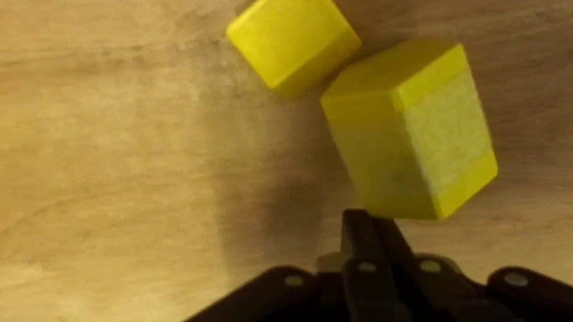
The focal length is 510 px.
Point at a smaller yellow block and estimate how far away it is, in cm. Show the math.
Location: (290, 29)
Endpoints: (253, 70), (334, 3)
Span in the image = sqrt((334 - 253)^2 + (70 - 3)^2) = 105 px
Physical span ≈ 2.8 cm
Distance = focal length * physical span / span in the image = 510 * 2.8 / 105 = 13.6 cm
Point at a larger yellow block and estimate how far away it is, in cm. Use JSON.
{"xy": [445, 134], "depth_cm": 12.6}
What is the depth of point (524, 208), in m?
0.182
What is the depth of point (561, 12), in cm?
15.2
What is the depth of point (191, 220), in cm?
18.9
